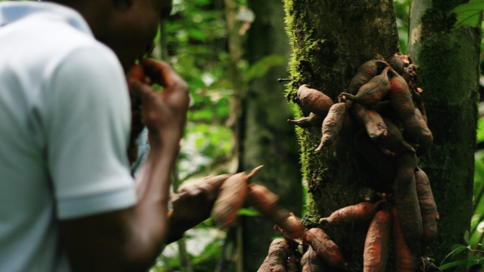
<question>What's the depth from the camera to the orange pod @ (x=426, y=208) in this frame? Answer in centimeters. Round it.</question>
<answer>About 121 cm</answer>
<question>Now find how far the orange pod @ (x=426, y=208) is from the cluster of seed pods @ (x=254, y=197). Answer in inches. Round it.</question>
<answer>About 12 in</answer>
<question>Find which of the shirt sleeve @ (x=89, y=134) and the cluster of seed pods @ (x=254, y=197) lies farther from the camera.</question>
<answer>The cluster of seed pods</answer>
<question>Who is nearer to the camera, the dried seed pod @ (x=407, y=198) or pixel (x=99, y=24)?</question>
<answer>Pixel (x=99, y=24)</answer>
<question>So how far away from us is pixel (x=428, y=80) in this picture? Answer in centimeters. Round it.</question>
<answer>About 158 cm</answer>
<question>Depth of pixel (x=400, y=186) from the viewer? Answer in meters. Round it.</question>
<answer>About 1.19 m</answer>
